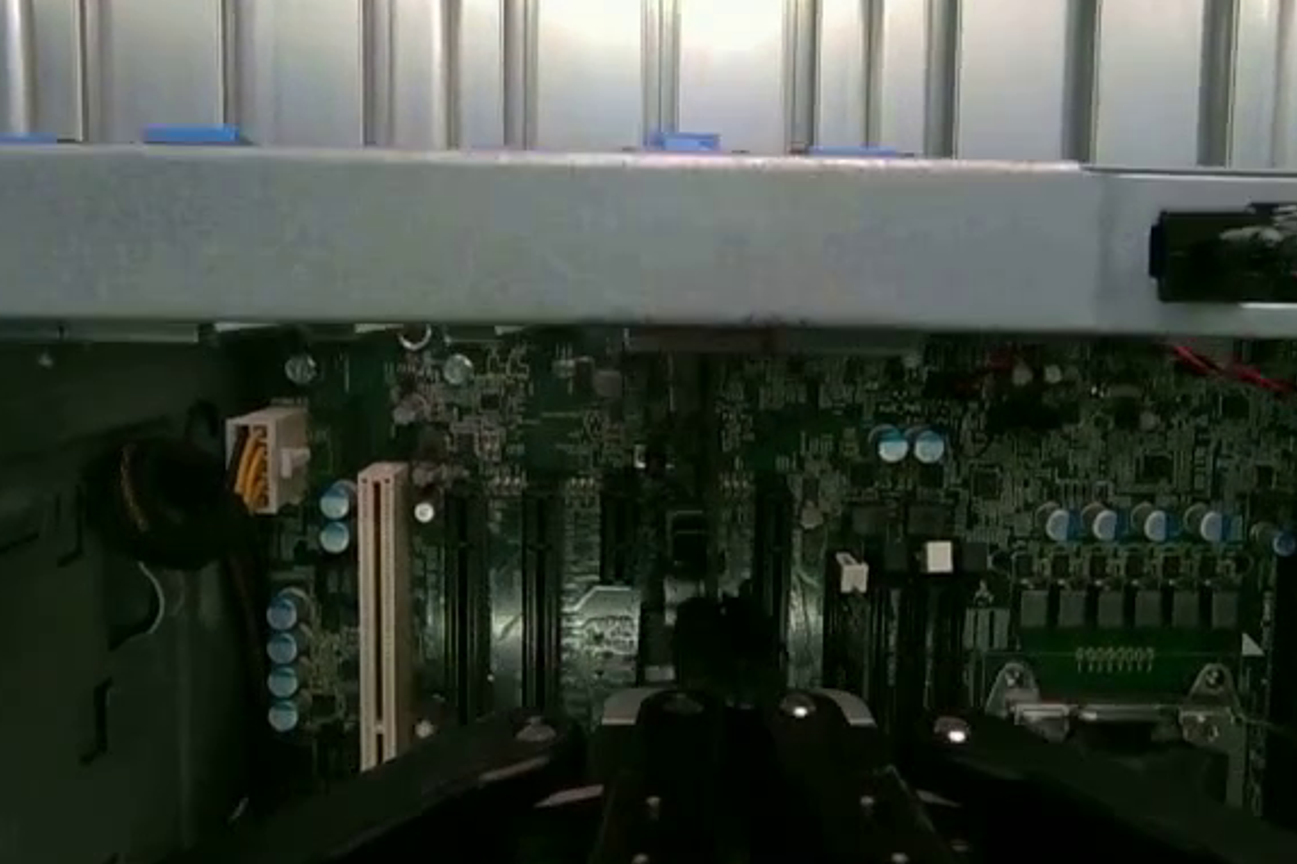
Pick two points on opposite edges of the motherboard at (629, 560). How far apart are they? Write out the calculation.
True size ≈ 27.2 cm
Opposite edges: (270, 553), (1275, 575)
Size in pixels = √((1275 - 270)² + (575 - 553)²) = 1005 px
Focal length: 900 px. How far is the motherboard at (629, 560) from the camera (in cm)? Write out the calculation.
Depth = focal length · true size / size in pixels = 900 · 27.2 / 1005 = 24.4 cm
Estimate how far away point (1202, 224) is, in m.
0.087
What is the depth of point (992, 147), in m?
0.255
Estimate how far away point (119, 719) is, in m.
0.190
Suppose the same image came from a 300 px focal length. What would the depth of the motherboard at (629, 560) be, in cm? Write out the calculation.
Depth = focal length · true size / size in pixels = 300 · 27.2 / 1005 = 8.1 cm
